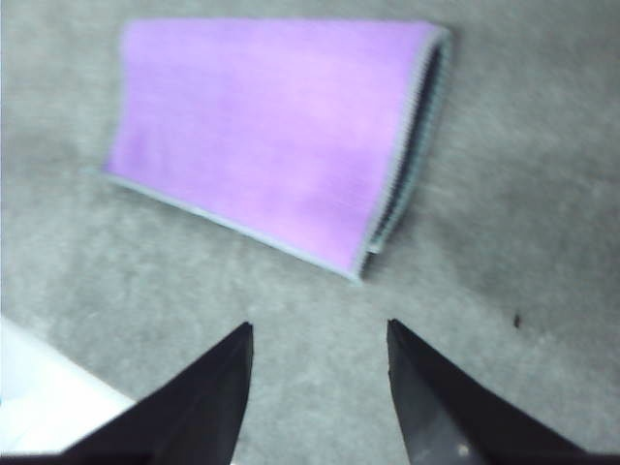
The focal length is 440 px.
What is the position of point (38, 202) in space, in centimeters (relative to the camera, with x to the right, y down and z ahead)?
(-25.1, -2.5, 39.6)

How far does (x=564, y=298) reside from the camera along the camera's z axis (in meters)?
0.180

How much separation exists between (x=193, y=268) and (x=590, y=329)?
223mm

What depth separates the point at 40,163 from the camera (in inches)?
15.72

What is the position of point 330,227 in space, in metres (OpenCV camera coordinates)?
(0.007, -0.002, 0.229)

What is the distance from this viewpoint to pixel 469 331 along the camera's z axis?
19.8 cm

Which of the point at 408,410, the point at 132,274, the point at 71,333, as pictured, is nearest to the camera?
the point at 408,410

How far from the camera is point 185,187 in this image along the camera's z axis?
29.2cm

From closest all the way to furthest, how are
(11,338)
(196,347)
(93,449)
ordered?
(93,449)
(196,347)
(11,338)

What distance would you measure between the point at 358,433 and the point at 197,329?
0.404 ft

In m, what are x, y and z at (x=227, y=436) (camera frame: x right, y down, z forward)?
(-0.020, 0.046, 0.098)

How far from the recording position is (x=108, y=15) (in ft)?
1.200

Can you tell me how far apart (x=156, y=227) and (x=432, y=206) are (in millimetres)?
198

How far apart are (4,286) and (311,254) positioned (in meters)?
0.345

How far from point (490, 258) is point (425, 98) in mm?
83

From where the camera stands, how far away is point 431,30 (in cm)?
20.0

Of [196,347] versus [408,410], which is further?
[196,347]

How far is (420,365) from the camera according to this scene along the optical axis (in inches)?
3.79

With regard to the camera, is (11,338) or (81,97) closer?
(81,97)

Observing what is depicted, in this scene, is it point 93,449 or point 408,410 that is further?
point 408,410

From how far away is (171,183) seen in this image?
0.981ft

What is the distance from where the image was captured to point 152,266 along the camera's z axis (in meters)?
0.310

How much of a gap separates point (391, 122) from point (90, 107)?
27.9 centimetres
